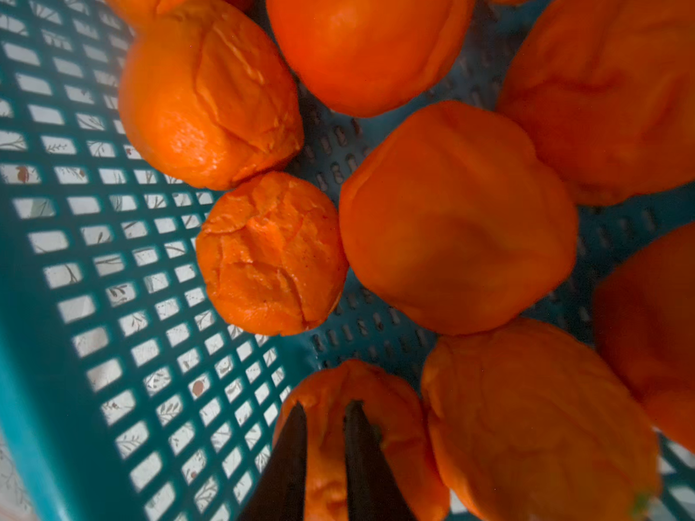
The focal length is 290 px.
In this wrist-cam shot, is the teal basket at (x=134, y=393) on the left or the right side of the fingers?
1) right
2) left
2) left
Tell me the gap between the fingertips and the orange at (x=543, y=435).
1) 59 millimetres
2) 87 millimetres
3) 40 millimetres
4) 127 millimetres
1) 59 millimetres
